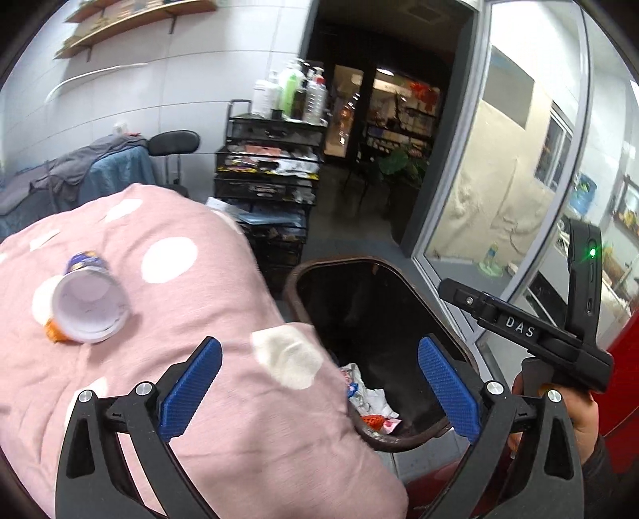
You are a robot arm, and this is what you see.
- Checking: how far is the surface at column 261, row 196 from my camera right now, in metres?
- 0.685 m.
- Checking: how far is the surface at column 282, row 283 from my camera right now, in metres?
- 1.123 m.
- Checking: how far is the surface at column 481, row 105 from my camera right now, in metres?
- 1.024 m.
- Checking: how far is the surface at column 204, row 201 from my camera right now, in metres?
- 1.295 m.
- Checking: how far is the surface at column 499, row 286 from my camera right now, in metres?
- 1.606 m.
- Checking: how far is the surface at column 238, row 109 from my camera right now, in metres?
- 1.016 m.
